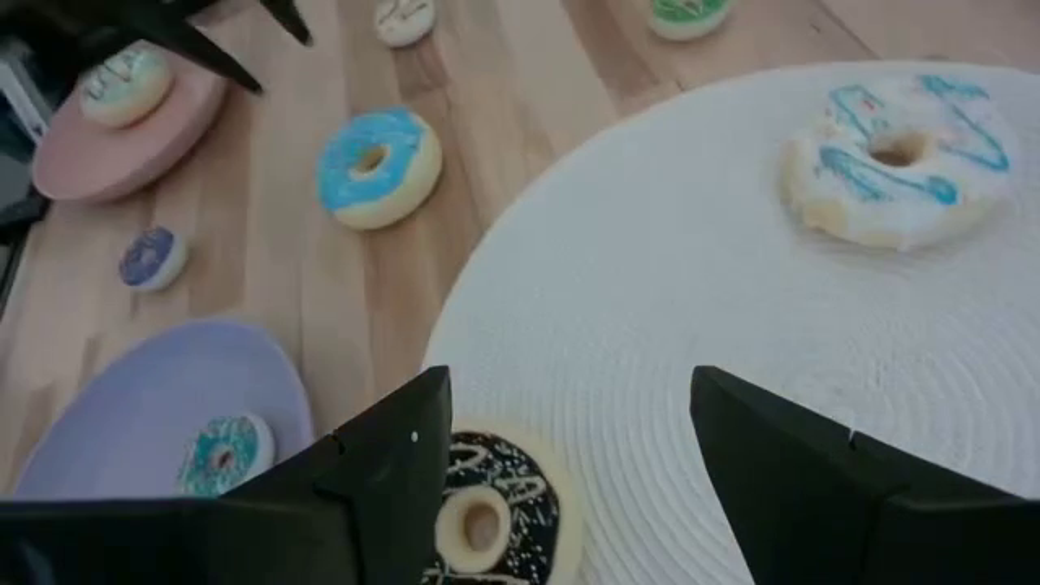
Vertical direction in the photo, the white-and-blue iced donut seen at x=381, y=160 to the tiny teal donut seen at x=229, y=457: down.
For horizontal centring in the image, the tiny teal donut seen at x=229, y=457 has to move to the right.
Horizontal move in the image needed to bring the purple plate seen at x=212, y=371 to the white-and-blue iced donut seen at x=381, y=160: right.
The way the white-and-blue iced donut seen at x=381, y=160 must go, vertically in the frame, to land at the purple plate seen at x=212, y=371 is down.
